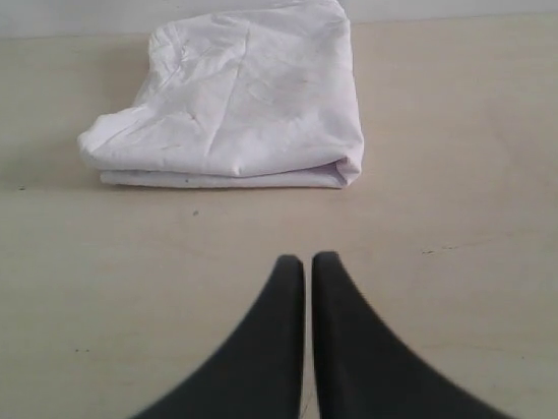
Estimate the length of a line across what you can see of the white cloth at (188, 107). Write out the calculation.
Real size ≈ 22.6 cm
Opposite edges: (99, 118), (354, 88)
Apparent size = sqrt((354 - 99)^2 + (118 - 88)^2) = 257 px
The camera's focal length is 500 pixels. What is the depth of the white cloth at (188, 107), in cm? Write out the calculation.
Distance from the camera = focal length * real size / apparent size = 500 * 22.6 / 257 = 44.0 cm
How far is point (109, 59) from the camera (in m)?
0.633
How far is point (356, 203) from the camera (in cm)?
38.4
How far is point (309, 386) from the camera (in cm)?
10.6
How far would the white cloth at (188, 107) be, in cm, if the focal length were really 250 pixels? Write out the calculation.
Distance from the camera = focal length * real size / apparent size = 250 * 22.6 / 257 = 22.0 cm
